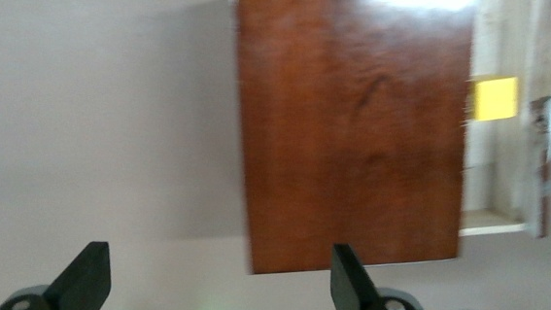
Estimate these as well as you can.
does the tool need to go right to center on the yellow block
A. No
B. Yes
B. Yes
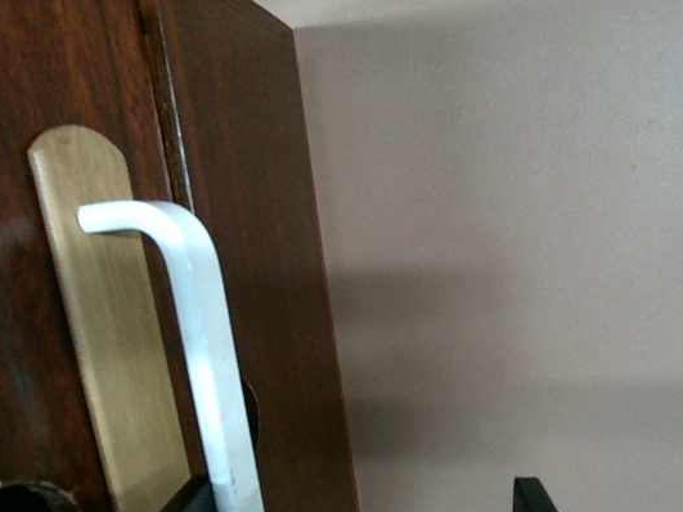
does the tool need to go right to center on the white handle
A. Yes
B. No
B. No
